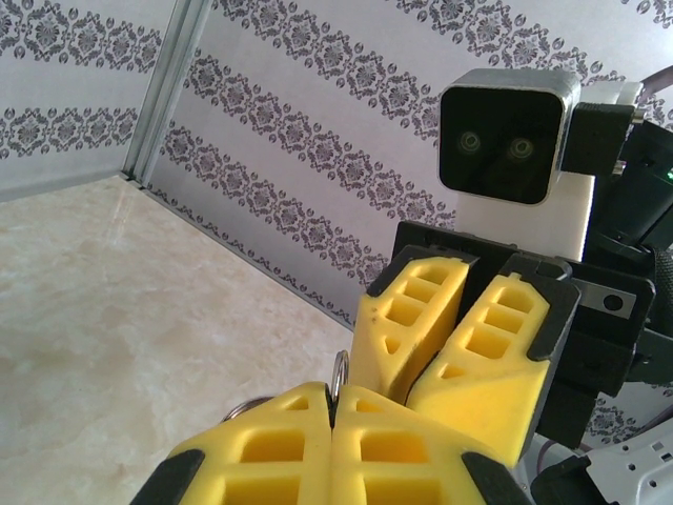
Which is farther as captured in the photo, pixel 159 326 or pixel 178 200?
pixel 178 200

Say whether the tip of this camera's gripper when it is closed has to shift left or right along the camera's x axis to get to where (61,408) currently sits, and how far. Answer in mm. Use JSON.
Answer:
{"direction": "left", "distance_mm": 234}

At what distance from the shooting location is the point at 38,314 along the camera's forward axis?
418mm

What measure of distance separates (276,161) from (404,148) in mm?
220

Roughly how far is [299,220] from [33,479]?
520 millimetres

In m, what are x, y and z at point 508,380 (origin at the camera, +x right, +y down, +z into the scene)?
(0.046, 0.032, 0.105)

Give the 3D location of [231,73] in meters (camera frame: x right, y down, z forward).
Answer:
(-0.163, -0.305, 0.686)

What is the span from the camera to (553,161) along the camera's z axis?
0.453 ft

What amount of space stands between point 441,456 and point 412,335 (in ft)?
0.194

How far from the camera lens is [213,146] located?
2.425ft

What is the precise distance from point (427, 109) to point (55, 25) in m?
0.500

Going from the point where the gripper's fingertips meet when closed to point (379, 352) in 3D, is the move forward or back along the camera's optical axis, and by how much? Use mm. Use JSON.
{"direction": "forward", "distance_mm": 22}

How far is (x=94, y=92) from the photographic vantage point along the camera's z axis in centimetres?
60.4

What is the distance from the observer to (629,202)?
0.195 metres

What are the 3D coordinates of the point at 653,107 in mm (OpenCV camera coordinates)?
(434, -198, 548)

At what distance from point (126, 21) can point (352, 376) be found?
65.8 cm

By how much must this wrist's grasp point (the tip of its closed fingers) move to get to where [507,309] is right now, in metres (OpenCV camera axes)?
(0.054, -0.018, 0.033)

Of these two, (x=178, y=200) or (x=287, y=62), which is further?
(x=178, y=200)

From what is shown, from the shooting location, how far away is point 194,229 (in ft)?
2.265

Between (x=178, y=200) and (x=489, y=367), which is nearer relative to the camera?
(x=489, y=367)

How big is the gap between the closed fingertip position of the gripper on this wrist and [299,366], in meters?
0.472

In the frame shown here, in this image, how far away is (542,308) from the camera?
0.126 metres

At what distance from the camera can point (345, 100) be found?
652 mm

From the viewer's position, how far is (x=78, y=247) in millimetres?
521

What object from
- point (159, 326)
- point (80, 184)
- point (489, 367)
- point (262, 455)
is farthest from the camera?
point (80, 184)

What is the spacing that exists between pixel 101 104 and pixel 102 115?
2.0 cm

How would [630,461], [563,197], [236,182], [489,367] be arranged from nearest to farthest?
[489,367] → [563,197] → [630,461] → [236,182]
